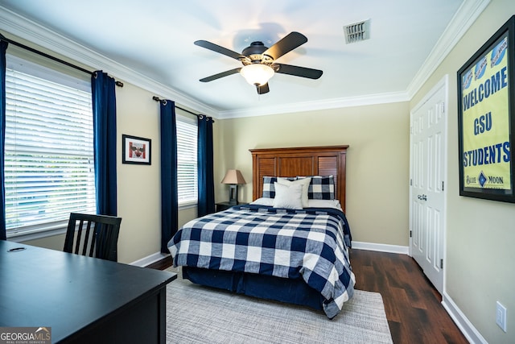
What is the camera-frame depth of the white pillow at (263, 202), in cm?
370.0
